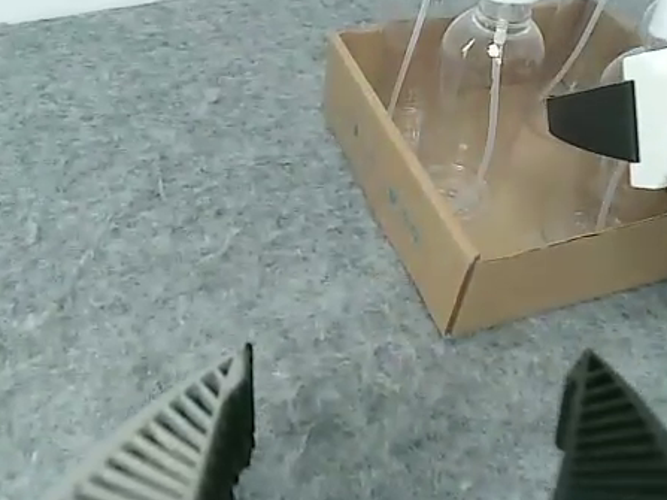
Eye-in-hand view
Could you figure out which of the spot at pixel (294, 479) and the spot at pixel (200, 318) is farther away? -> I think the spot at pixel (200, 318).
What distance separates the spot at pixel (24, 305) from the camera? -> It's 24.4 cm away.
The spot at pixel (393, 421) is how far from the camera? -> The depth is 22.3 cm.
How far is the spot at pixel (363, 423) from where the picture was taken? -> 22.2 cm, roughly.
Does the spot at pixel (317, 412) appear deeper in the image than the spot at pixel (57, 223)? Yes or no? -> no
